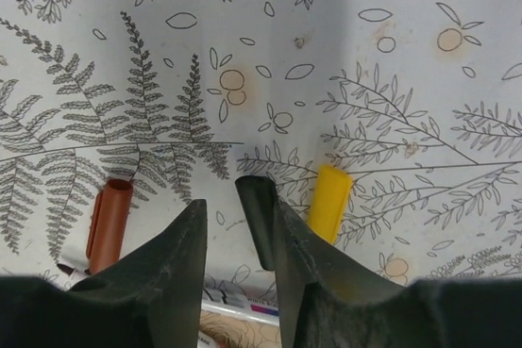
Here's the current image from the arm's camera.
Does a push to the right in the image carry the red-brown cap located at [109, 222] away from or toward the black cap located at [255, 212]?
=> toward
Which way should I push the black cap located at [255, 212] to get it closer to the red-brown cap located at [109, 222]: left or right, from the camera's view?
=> left
